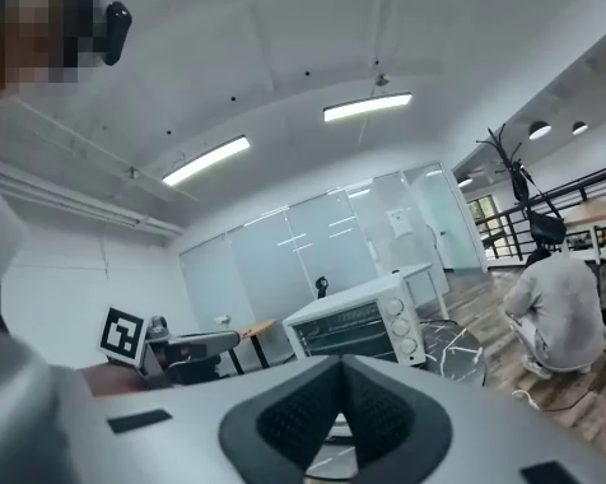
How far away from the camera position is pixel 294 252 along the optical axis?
313.8cm

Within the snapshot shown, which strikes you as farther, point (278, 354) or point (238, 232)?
point (238, 232)

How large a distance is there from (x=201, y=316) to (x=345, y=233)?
293.4 cm

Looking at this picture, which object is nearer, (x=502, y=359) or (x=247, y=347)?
(x=502, y=359)

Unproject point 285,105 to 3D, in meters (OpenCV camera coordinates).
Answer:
(-0.315, -2.008, 2.574)

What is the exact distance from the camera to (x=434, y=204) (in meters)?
2.975

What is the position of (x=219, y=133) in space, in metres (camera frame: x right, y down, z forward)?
(-1.312, -1.659, 2.743)

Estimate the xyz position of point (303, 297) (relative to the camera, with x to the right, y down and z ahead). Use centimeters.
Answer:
(-0.4, 88.5, 300.4)

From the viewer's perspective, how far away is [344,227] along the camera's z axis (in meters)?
3.095

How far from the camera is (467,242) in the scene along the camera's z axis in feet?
9.079

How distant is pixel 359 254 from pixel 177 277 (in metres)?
3.352

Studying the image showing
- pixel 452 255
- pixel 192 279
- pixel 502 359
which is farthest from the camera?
pixel 192 279

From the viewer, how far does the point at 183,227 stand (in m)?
3.542

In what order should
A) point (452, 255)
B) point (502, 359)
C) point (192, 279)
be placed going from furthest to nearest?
point (192, 279), point (452, 255), point (502, 359)

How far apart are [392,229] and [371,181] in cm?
94.1

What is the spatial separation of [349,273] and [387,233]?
0.930 m

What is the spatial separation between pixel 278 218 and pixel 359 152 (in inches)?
75.03

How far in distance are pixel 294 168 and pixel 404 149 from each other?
6.905ft

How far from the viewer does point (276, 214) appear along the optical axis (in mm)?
3292

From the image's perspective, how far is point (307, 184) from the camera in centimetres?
331.8

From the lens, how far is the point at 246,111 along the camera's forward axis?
247.6 centimetres

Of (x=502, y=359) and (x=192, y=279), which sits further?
(x=192, y=279)

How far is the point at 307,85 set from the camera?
7.886 feet
